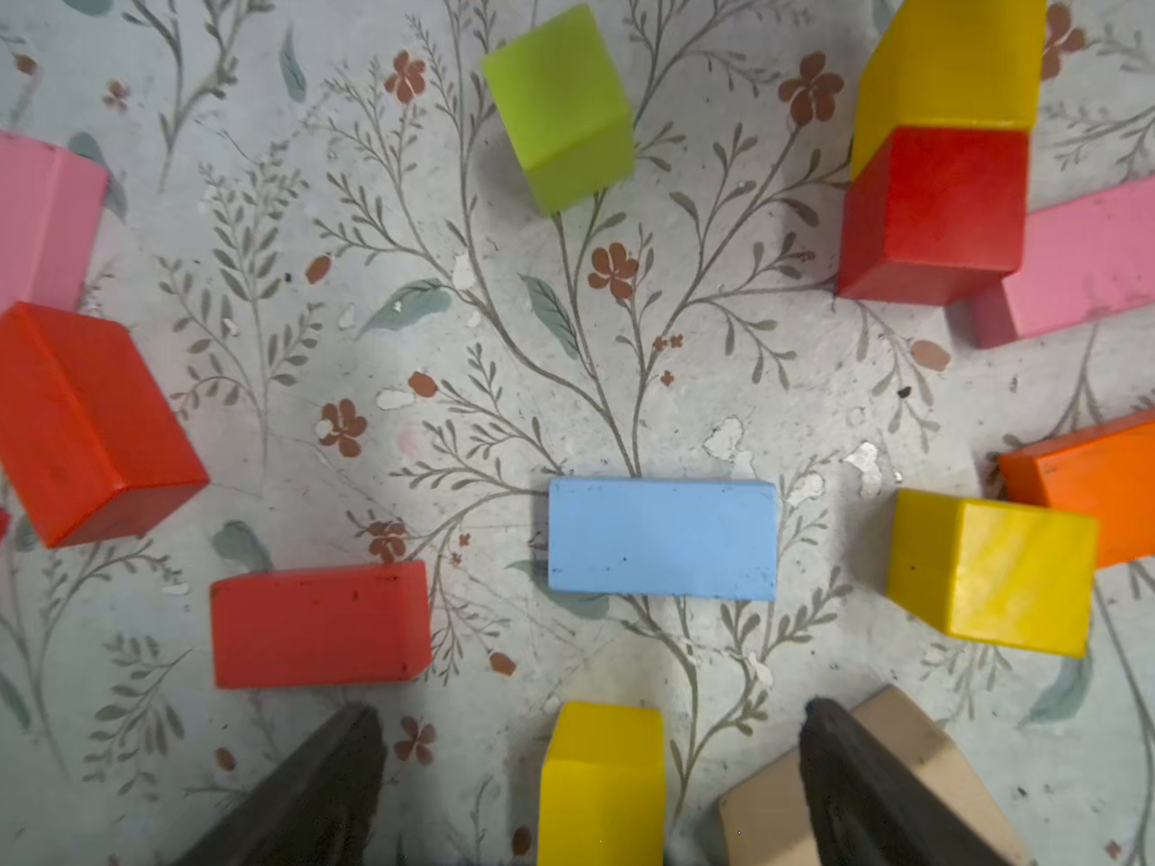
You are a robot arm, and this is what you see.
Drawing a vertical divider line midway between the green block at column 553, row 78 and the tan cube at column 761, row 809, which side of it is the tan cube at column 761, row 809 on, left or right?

right

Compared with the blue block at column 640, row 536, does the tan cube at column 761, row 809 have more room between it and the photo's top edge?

yes

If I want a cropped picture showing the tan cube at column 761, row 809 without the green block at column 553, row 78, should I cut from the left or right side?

left

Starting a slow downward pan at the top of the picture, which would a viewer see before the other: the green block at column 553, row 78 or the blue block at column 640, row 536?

the green block

